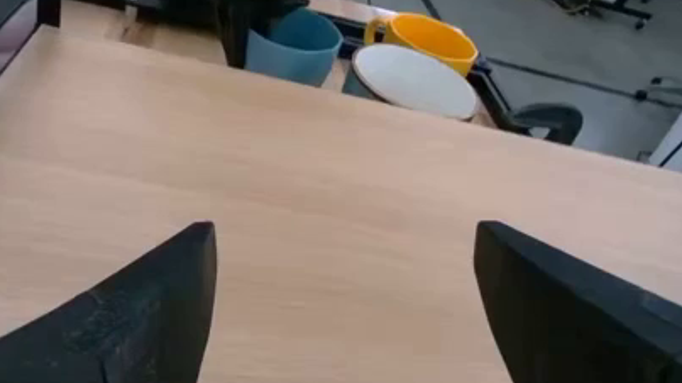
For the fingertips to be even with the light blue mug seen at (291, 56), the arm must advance 31.3 centimeters.
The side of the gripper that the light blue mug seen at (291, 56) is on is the left.
